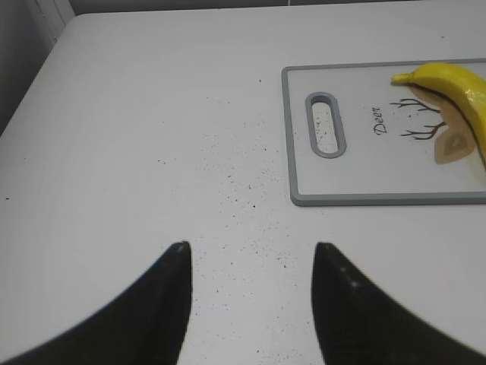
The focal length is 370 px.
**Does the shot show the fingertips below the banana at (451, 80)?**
yes

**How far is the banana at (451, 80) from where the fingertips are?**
approx 439 millimetres

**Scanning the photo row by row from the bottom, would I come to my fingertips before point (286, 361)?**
no

